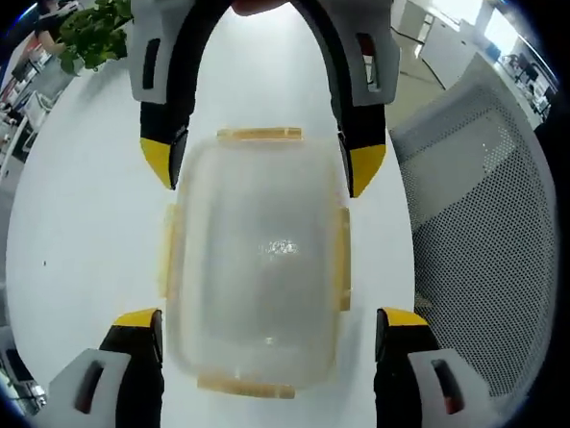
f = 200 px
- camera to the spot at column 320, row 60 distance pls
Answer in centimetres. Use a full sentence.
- The camera sees the spot at column 320, row 60 at a depth of 28.3 cm.
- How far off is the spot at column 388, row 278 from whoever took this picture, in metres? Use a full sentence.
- From the lens, the spot at column 388, row 278 is about 0.176 m away.
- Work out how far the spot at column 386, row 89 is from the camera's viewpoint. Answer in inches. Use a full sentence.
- The camera is separated from the spot at column 386, row 89 by 2.7 in.
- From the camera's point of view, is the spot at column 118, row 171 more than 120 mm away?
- yes
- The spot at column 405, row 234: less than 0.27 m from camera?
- yes
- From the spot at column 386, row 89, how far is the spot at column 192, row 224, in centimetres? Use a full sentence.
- A straight line from the spot at column 386, row 89 to the spot at column 192, row 224 would be 20.0 cm long.
